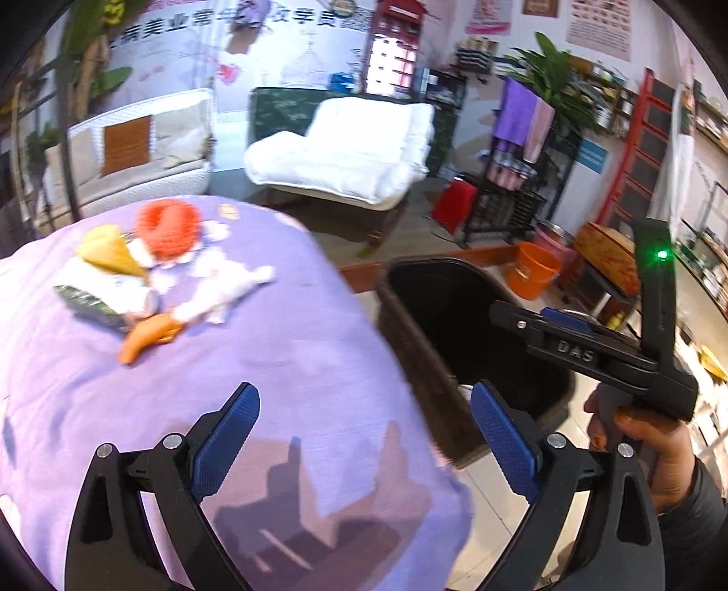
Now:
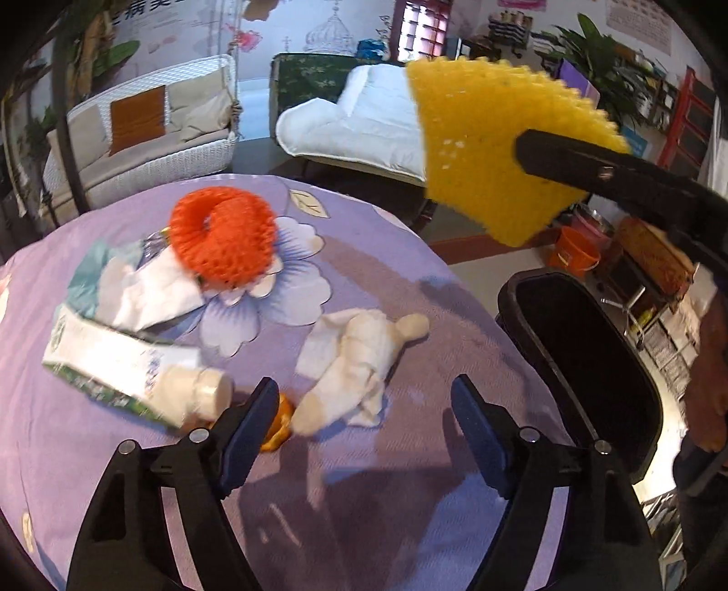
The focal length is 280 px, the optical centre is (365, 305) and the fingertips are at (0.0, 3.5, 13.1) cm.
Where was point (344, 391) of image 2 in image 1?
[205, 302]
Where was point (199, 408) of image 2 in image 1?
[134, 311]
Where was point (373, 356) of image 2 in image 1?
[226, 287]
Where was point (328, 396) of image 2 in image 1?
[197, 304]
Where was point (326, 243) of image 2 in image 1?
[233, 234]
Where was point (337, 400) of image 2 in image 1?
[200, 307]
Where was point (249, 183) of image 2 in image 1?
[195, 199]
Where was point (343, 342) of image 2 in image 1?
[214, 278]
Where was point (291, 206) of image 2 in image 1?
[216, 213]
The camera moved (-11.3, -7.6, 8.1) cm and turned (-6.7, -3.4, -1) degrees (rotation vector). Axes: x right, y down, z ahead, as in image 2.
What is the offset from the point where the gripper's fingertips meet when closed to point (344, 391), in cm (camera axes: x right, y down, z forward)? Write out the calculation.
Match in image 1: (205, 302)
Lens distortion: noticeable, but triangulation still works here
Corrected for the turn = (205, 302) rotated by (6.7, 3.4, 1) degrees = (225, 267)
Disparity in y = 267 - 391 = -124 px
Pixels from centre = 267 - 305 = -38 px
Depth = (focal length × move down - pixels from centre × move ahead) / disparity = (280 × (-7.6) - (-38) × 8.1) / (-124) = (-2128 - (-307.8)) / (-124) = -1820.2 / (-124) = 14.7 cm
Right of the camera ≈ -1.1 cm
Down from the camera ≈ 4.7 cm
Offset = (right, down, depth) - fingertips = (-1.1, 4.7, 14.7) - (0.0, 3.5, 13.1) = (-1.1, 1.2, 1.6) cm
If I closed now, would that point be between the fingertips? maybe
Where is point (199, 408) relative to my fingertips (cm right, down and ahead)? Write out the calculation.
Match in image 1: (134, 311)
Lens distortion: too large to triangulate
Depth ≈ 11.5 cm
Right of the camera ≈ -8.3 cm
Down from the camera ≈ 5.2 cm
Offset = (right, down, depth) - fingertips = (-8.3, 5.2, 11.5) - (0.0, 3.5, 13.1) = (-8.3, 1.7, -1.6) cm
If I closed now, would that point be between the fingertips? no
